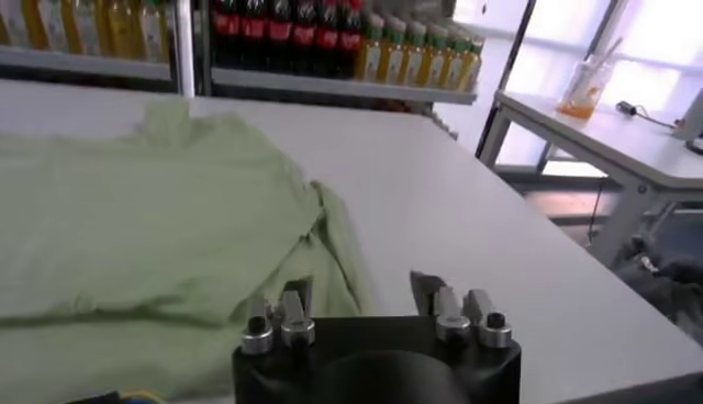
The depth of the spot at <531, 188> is 97.7 inches.
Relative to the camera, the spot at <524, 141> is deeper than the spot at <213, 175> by 76.8 inches.
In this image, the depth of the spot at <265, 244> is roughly 12.6 inches.
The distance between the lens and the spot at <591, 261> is 15.6 inches.
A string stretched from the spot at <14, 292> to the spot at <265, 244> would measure 6.7 inches.
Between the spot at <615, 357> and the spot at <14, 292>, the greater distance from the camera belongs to the spot at <615, 357>.
